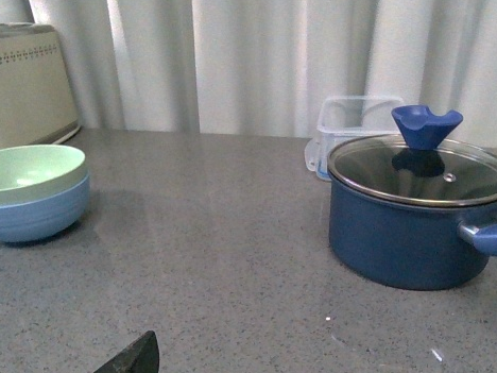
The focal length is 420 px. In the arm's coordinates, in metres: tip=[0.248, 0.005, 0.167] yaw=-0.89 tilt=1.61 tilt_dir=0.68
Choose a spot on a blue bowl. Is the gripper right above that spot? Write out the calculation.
Blue bowl: pixel (32, 221)
Spot straight below the gripper: below the image
Error right in the image ≈ -0.263 m
Error up in the image ≈ 0.299 m
Image right, in the arm's axes = (cos(yaw), sin(yaw)) = (cos(-0.89), sin(-0.89)) = (0.629, -0.777)
Image up, in the arm's axes = (-sin(yaw), cos(yaw)) = (0.777, 0.629)
Move = error right × image right + error up × image up = -0.263 × (0.629, -0.777) + 0.299 × (0.777, 0.629) = (0.067, 0.392) m
Target = tip + move = (0.248, 0.005) + (0.067, 0.392) = (0.315, 0.397) m
Length of the move = √(0.067² + 0.392²) = 0.398 m
Lined up (within 0.02 m)? 0.398 ≥ 0.02, so no
